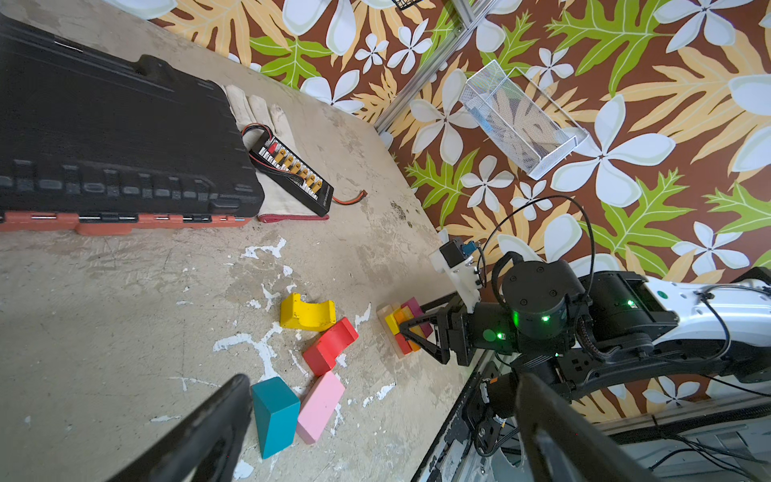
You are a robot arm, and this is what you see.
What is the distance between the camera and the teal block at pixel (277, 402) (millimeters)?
In camera coordinates, the teal block at pixel (277, 402) has a depth of 244 millimeters.
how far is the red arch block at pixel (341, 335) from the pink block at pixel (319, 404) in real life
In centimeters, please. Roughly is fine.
A string stretched from the pink block at pixel (319, 404) to the red arch block at pixel (341, 335) would measure 8 centimeters.
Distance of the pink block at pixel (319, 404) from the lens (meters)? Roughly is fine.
The distance between the lens and the pink block at pixel (319, 404) is 0.28 meters.
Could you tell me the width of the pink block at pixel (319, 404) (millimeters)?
The pink block at pixel (319, 404) is approximately 34 millimeters in width.
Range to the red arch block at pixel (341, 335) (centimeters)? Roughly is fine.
Seen from the camera, the red arch block at pixel (341, 335) lies at a depth of 34 centimeters.
